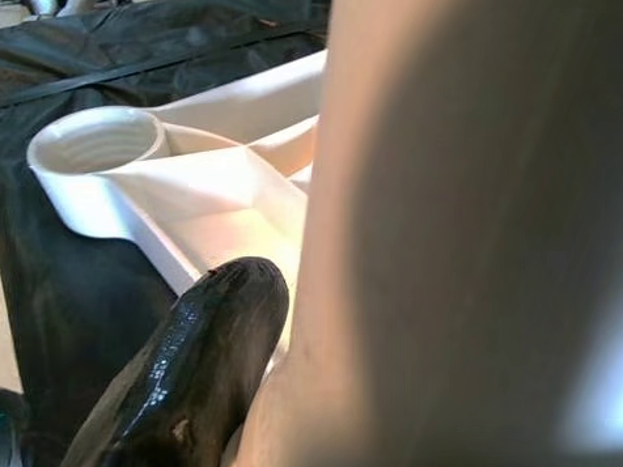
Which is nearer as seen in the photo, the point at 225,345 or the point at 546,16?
the point at 546,16

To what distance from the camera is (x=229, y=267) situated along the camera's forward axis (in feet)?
0.285

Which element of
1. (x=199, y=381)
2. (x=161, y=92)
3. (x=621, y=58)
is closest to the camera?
(x=621, y=58)

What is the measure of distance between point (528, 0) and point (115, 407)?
0.060 m

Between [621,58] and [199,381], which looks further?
[199,381]

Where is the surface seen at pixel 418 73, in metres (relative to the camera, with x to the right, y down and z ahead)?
(0.010, -0.015, 0.048)

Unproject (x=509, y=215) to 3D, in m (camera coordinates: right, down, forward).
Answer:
(0.019, -0.002, 0.049)

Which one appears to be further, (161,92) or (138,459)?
(161,92)

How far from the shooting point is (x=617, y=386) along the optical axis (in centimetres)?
5.3

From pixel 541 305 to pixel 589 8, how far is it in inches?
1.08

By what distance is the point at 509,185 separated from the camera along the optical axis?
4.8cm

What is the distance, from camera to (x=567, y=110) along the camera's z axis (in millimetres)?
44

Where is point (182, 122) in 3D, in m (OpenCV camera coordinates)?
(-0.067, -0.058, 0.282)

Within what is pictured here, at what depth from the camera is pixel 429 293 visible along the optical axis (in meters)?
0.054

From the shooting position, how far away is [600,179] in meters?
0.045

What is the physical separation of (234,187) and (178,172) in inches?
0.98

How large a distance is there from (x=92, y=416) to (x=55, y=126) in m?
0.239

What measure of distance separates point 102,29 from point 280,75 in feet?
0.592

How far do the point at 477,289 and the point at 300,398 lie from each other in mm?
24

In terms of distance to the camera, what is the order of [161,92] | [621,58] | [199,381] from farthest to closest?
1. [161,92]
2. [199,381]
3. [621,58]

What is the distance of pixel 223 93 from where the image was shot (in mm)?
294

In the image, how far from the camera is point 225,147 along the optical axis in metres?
0.258

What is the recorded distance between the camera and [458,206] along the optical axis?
1.97 inches
